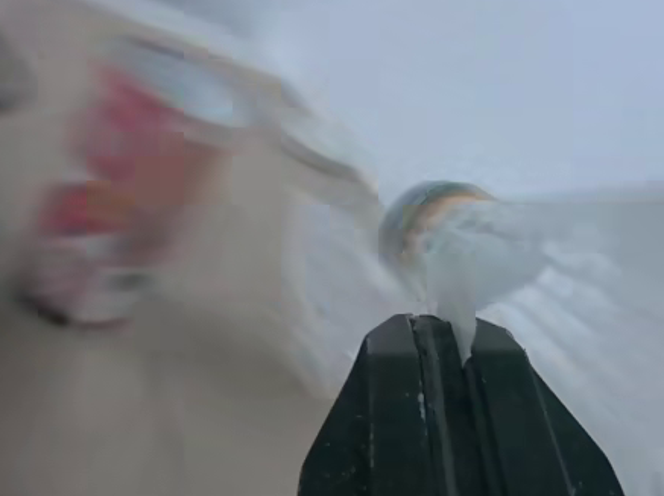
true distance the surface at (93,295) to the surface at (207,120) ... 4.5 inches.
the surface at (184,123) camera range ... 10.7 inches.
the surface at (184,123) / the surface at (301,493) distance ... 9.2 inches.
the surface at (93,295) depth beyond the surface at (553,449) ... 10.1 inches.
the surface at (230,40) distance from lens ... 34.7 inches.
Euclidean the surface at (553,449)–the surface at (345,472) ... 0.9 inches.
